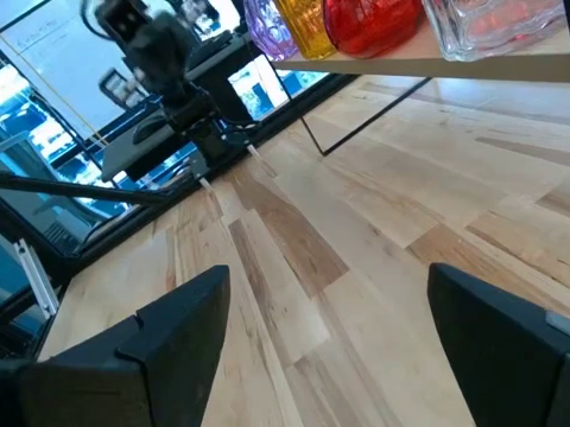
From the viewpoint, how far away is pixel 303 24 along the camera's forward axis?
1.037 feet

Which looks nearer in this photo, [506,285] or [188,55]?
[506,285]

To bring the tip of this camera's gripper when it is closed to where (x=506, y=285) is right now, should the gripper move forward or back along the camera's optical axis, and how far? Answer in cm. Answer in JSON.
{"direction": "forward", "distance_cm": 13.2}

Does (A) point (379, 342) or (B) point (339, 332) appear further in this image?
(B) point (339, 332)

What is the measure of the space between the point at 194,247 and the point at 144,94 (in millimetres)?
214

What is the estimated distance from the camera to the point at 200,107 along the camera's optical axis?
0.663 meters

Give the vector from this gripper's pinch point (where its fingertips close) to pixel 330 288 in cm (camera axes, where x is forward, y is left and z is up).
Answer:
(21.8, -2.6, -4.5)

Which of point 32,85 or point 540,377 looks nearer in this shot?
point 540,377

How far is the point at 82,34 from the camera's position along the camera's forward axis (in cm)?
284.6

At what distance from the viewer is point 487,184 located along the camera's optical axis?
32.1 centimetres

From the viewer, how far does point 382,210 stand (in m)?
0.372

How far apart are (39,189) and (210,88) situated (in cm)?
54.6

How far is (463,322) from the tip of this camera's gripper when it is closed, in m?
0.036

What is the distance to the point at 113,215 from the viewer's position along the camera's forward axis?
82.4 centimetres

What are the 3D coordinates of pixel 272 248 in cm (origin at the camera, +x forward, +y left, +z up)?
(42.7, 1.4, -3.9)

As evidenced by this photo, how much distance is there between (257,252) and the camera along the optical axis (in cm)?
43.8

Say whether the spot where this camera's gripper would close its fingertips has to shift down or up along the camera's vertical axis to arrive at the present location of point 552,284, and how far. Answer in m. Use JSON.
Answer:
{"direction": "down", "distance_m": 0.023}

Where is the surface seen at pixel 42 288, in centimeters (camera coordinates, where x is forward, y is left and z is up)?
(66.0, 41.3, -12.8)

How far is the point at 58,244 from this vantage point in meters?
0.730

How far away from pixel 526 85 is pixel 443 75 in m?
0.289

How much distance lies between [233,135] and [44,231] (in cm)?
39.1

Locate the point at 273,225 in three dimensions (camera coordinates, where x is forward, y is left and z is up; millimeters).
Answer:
(467, 13, -15)

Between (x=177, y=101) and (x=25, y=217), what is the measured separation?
346 mm

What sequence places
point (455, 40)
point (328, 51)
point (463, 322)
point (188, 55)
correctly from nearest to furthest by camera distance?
point (463, 322), point (455, 40), point (328, 51), point (188, 55)

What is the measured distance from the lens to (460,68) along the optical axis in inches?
6.84

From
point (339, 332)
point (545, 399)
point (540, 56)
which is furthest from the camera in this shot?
point (339, 332)

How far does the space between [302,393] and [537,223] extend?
0.661ft
